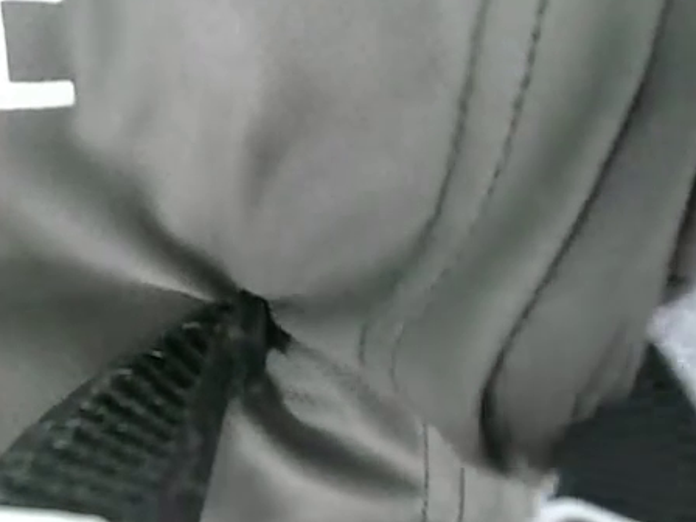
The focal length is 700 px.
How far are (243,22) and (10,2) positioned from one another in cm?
3.4

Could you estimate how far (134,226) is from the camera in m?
0.111

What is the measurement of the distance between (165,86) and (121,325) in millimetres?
42

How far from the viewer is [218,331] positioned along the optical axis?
0.111m

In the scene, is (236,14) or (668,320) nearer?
(236,14)

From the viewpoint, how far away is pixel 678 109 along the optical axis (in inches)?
3.73

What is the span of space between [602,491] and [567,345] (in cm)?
2.2

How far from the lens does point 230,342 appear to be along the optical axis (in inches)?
4.38

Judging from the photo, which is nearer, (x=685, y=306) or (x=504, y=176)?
(x=504, y=176)

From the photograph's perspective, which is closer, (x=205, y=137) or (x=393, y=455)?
(x=205, y=137)

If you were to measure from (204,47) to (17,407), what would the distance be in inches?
2.75

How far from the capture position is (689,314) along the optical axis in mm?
119

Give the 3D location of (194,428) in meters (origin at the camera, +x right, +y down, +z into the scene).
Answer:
(-0.021, 0.023, 0.097)

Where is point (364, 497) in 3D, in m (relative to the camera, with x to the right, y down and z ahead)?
(0.003, 0.041, 0.126)

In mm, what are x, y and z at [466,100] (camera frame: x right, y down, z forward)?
(16, -21, 92)

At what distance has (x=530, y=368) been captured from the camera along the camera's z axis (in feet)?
0.337

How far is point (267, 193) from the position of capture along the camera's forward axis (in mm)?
104

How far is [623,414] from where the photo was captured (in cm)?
9.6

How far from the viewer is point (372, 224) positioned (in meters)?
0.102

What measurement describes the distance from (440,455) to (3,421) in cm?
7.4
